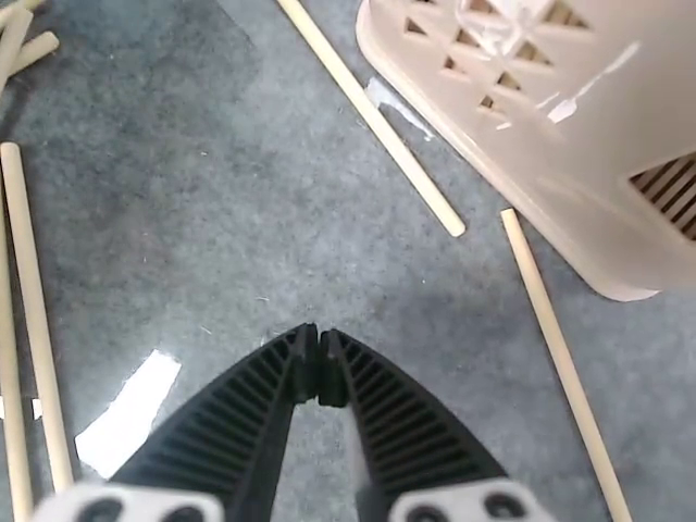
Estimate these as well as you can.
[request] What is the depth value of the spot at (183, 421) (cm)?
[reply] 9.3 cm
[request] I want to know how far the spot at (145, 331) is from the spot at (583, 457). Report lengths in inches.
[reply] 6.2 in
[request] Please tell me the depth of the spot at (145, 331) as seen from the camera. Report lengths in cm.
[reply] 16.9 cm
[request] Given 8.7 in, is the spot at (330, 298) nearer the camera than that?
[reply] yep
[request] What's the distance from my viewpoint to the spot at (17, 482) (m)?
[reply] 0.163 m
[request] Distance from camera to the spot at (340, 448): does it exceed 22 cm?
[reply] nope
